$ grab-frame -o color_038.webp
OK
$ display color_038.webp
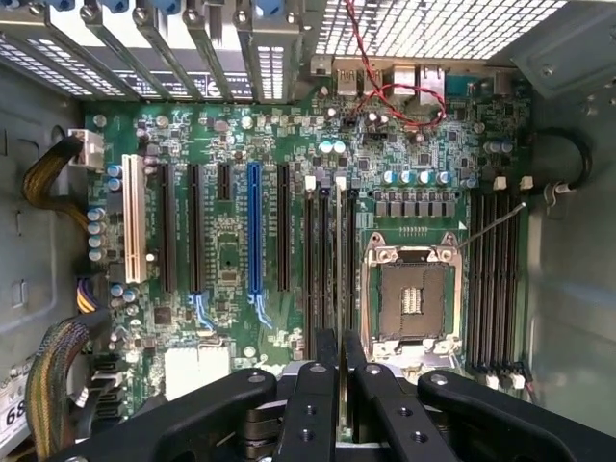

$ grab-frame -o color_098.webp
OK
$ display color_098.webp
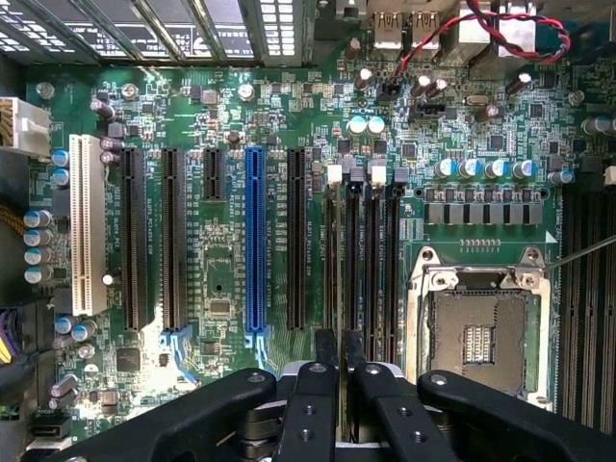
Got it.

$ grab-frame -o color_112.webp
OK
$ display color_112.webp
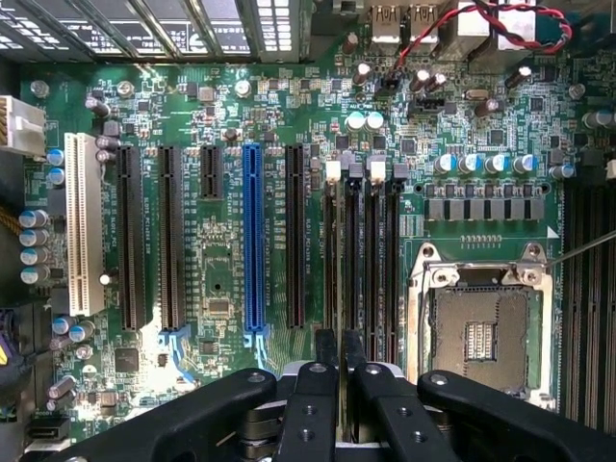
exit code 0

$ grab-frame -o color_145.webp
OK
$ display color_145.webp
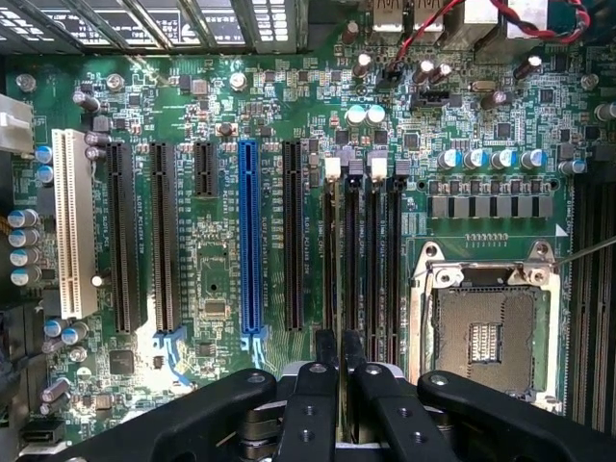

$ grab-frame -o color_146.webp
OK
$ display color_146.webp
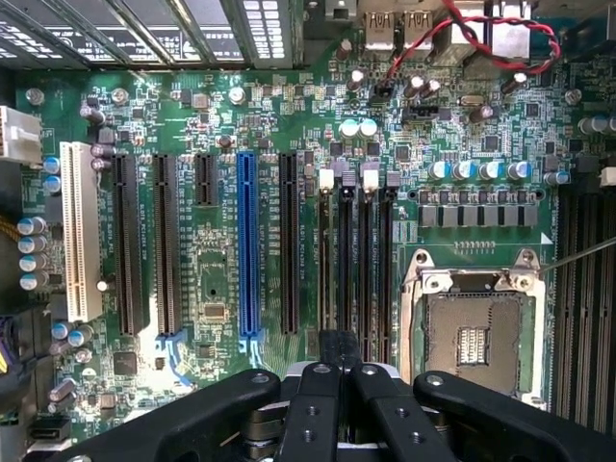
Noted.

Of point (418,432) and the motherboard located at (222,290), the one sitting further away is the motherboard located at (222,290).
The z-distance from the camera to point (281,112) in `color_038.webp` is 27.2 centimetres.
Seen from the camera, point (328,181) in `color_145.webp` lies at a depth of 17.6 centimetres.
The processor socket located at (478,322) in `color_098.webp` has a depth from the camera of 19.9 centimetres.
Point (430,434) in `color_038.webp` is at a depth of 7.6 centimetres.
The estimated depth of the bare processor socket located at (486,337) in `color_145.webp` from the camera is 19.1 centimetres.
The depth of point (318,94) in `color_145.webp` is 18.4 centimetres.
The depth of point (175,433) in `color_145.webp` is 8.0 centimetres.
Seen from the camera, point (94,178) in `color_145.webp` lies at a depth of 18.3 centimetres.
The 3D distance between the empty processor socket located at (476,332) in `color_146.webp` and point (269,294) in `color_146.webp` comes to 11.1 centimetres.
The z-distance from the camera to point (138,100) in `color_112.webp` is 19.0 centimetres.
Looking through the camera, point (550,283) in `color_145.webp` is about 19.0 centimetres away.
